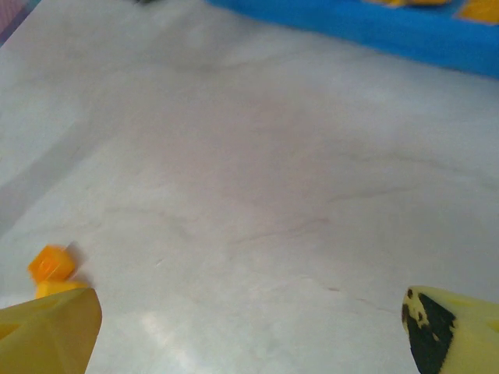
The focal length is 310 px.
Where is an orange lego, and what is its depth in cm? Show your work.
Position in the image: (52, 265)
Opposite edges: (39, 254), (64, 280)
Apparent size = √((64 − 39)² + (280 − 254)²) = 36 px
Real size ≈ 3.6 cm
Depth = focal length × real size ÷ apparent size = 310 × 3.6 ÷ 36 = 31.0 cm
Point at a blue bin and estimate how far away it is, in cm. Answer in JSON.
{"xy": [426, 35], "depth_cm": 22.9}
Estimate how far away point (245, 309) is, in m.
0.250
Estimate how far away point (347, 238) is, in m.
0.245
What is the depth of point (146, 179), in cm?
32.8
